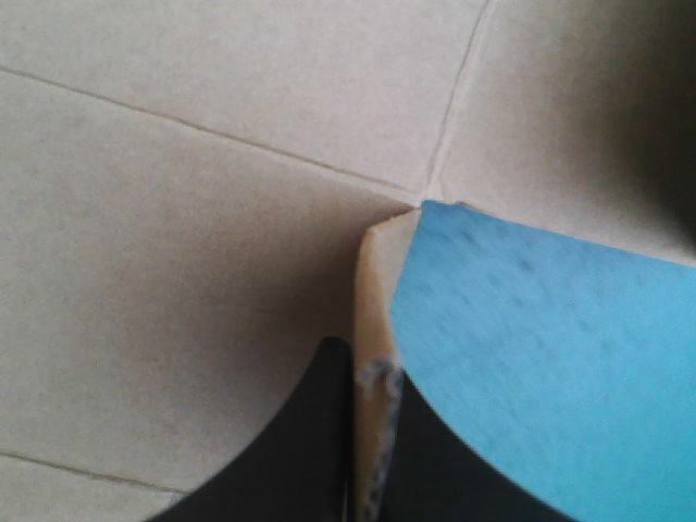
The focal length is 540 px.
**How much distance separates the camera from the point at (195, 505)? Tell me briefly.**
Roughly 0.062 m from the viewpoint.

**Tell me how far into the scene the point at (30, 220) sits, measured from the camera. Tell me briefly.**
About 0.141 m.

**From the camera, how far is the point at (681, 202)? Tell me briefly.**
Close to 0.163 m.

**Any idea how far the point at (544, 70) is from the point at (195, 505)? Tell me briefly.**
About 0.136 m, straight-line.

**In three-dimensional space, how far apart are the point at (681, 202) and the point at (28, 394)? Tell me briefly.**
~0.198 m

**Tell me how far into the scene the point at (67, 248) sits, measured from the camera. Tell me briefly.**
Looks like 0.144 m.

